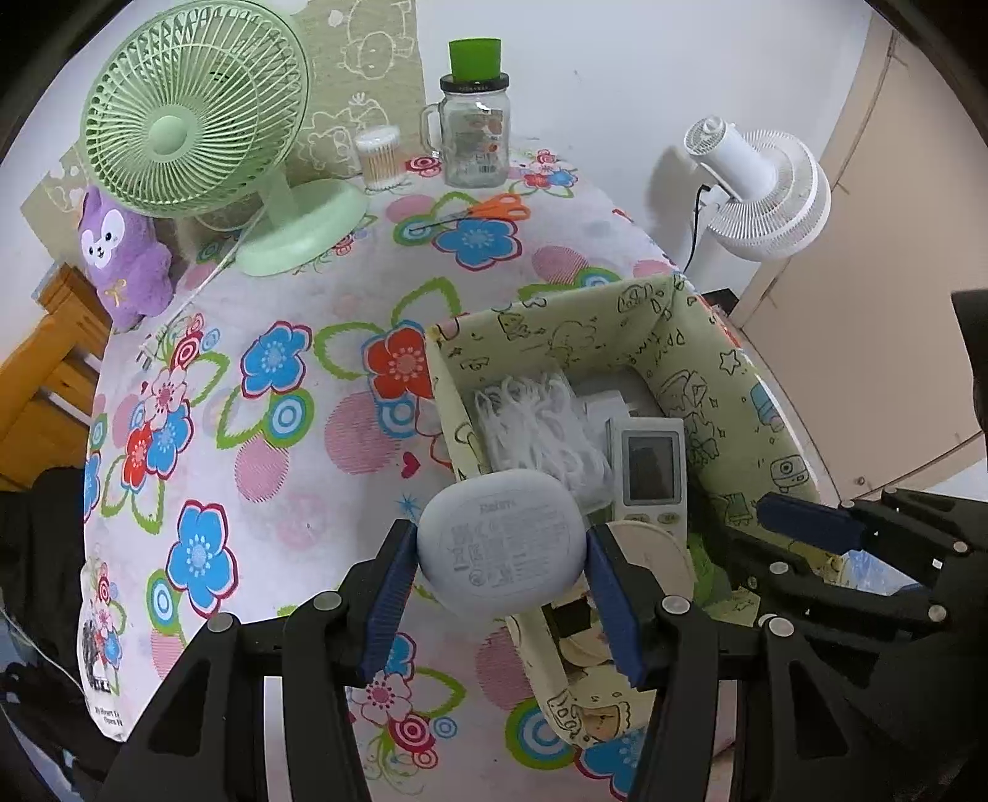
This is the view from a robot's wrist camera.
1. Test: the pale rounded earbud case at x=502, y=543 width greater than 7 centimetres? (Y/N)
N
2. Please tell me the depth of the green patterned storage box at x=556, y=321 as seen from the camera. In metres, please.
0.190
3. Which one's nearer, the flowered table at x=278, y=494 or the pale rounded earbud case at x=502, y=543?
pale rounded earbud case
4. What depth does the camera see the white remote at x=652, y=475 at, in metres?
0.190
